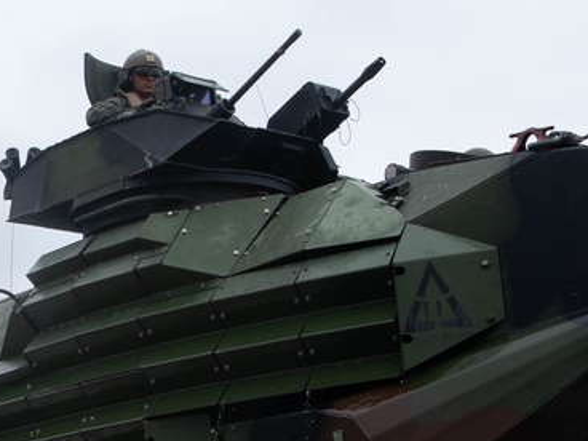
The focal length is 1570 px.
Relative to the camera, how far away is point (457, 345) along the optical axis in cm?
919

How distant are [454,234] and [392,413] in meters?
1.14

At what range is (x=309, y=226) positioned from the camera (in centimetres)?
1021

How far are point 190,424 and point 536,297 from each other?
2738 millimetres

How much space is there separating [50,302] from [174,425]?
1.99m

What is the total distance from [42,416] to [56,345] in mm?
601

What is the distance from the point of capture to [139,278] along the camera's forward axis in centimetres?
1126

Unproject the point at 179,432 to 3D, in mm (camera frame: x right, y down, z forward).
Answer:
(-749, 1407, 10653)

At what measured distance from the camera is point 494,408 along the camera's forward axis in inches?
348

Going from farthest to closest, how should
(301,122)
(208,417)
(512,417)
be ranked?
(301,122)
(208,417)
(512,417)

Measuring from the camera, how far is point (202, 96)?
1302 cm

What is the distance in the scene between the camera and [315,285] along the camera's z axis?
32.2 feet

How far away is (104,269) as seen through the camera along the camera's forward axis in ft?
38.5

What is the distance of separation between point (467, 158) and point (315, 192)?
3.81ft

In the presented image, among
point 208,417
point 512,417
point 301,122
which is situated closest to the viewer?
point 512,417

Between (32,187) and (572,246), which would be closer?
(572,246)

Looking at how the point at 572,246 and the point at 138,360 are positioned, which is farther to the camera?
the point at 138,360

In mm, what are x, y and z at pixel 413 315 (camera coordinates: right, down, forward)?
(701, 563, 9274)

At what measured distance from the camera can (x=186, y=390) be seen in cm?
1072

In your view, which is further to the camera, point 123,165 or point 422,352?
point 123,165

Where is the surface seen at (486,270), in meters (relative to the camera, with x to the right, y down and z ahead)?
(1.13, 0.30, 9.21)

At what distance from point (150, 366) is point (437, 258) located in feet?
8.36

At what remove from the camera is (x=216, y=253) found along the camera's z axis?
10872 millimetres
